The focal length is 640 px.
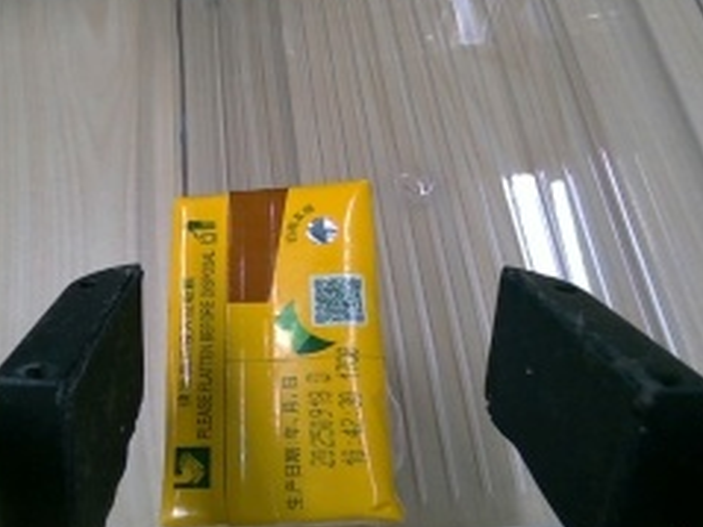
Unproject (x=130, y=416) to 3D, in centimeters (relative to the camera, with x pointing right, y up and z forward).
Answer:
(-3.7, -2.6, 10.4)

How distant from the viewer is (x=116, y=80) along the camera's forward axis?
280 millimetres

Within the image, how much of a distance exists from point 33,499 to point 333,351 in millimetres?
58

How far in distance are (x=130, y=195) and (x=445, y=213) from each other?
127 mm

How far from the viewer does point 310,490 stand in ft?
0.343

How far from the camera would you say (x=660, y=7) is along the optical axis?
0.301m

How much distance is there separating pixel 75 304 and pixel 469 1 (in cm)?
26.9

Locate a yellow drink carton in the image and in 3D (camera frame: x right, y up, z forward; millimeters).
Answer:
[280, 384], at (-13, -21, 111)

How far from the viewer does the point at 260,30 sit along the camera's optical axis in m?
0.294

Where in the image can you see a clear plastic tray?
(519, 86)

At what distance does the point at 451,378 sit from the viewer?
22.9 centimetres

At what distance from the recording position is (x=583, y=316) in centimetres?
8.6

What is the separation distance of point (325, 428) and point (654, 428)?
53 mm

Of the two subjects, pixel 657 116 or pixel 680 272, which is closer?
pixel 680 272

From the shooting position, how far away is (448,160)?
267mm

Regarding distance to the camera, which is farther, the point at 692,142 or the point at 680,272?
the point at 692,142

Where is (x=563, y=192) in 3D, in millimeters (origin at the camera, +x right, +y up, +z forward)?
(80, 27, 261)

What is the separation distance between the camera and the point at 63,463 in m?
0.065
